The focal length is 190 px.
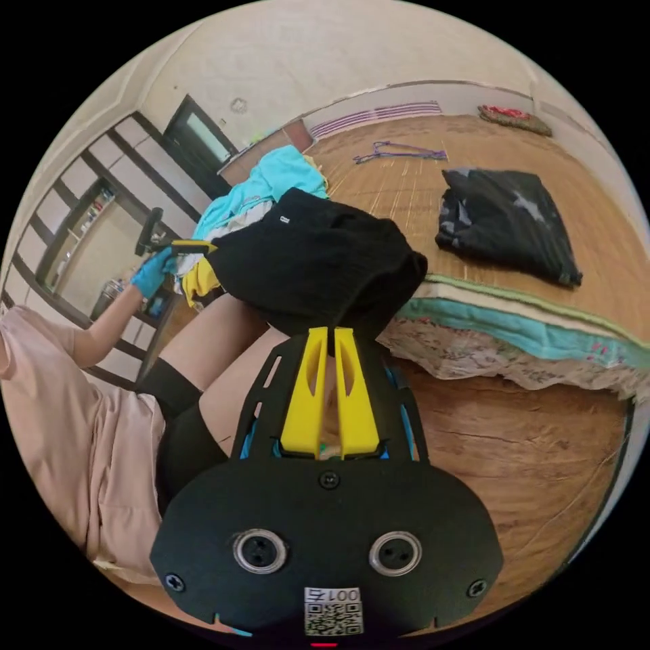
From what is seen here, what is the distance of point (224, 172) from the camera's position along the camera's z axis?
175.6cm

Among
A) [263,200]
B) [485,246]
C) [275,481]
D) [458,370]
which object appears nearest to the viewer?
[275,481]

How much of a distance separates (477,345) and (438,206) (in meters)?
0.29

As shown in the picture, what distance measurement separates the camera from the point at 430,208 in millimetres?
320

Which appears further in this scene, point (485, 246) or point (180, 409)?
point (180, 409)

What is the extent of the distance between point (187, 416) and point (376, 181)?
2.360 feet

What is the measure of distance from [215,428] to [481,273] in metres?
0.42

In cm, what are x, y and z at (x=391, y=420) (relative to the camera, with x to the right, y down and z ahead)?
(2.4, 3.5, 6.5)

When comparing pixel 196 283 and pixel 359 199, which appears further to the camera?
pixel 196 283

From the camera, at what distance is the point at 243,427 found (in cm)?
6.3

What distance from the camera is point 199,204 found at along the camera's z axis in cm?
240.5

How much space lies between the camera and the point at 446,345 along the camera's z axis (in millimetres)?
322

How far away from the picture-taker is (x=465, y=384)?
624 mm

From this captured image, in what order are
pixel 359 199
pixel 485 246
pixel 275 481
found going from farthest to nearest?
pixel 359 199, pixel 485 246, pixel 275 481

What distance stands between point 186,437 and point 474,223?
0.54 metres

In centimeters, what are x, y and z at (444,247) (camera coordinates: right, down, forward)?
(19.5, -13.7, 26.3)

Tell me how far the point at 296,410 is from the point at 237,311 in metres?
0.49

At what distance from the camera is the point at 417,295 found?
0.853ft

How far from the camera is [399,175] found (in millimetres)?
436

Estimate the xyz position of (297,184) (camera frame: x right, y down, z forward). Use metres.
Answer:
(-0.109, -0.534, 0.575)

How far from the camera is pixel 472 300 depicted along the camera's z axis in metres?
0.22

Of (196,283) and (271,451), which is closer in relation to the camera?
(271,451)

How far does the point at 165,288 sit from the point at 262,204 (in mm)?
3007
